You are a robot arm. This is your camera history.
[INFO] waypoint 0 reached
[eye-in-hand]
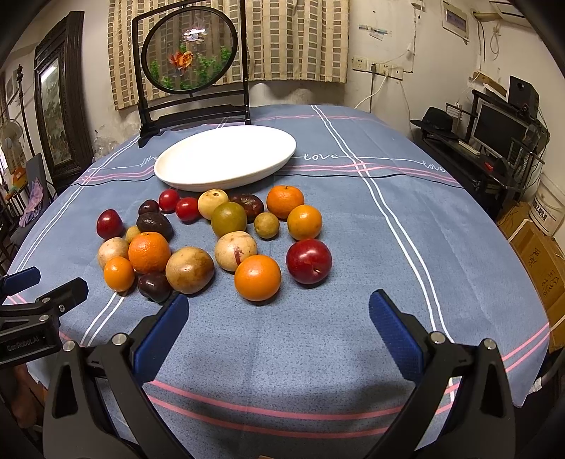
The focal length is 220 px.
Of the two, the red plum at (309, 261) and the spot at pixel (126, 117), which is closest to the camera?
red plum at (309, 261)
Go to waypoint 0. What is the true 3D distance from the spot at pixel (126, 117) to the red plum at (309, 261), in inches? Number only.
64.3
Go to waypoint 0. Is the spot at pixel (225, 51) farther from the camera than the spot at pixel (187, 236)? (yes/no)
yes
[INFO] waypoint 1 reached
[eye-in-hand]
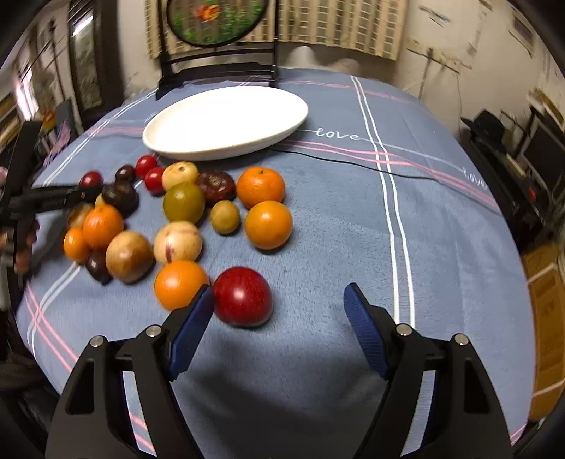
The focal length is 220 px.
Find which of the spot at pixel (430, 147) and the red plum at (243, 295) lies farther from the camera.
spot at pixel (430, 147)
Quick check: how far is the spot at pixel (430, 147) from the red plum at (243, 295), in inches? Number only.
14.5
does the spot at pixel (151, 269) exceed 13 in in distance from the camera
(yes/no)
no
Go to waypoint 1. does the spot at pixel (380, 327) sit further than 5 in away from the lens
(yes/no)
no
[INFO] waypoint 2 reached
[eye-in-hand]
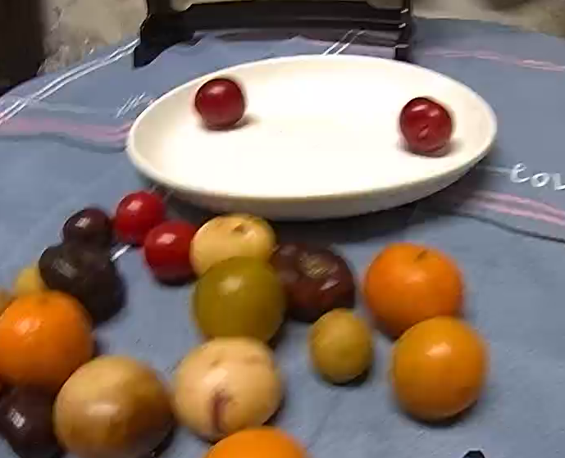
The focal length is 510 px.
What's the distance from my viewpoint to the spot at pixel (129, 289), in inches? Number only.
10.0
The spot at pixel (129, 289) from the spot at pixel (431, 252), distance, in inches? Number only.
6.0
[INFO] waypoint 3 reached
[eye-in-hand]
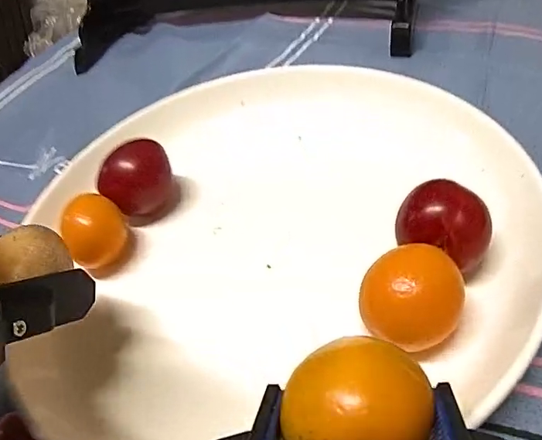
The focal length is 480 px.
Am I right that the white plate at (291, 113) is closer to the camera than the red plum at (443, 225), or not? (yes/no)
no
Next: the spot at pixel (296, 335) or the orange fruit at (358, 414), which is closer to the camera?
orange fruit at (358, 414)
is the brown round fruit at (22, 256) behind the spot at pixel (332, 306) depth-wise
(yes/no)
no
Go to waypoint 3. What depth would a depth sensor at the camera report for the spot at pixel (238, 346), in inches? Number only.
7.4
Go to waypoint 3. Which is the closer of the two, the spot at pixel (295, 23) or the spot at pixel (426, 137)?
spot at pixel (426, 137)
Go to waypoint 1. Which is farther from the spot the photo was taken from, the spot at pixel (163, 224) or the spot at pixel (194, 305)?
spot at pixel (163, 224)
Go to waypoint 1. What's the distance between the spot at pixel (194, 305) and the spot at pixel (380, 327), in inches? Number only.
3.1
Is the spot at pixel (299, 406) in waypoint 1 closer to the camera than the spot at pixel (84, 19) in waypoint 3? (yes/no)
yes
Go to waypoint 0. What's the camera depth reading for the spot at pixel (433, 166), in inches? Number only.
14.4
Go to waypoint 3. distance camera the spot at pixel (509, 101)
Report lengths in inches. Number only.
11.2
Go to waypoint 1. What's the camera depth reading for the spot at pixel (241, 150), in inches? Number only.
9.0
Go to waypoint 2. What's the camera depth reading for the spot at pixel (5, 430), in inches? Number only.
6.5
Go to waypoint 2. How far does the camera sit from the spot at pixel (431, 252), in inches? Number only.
8.3
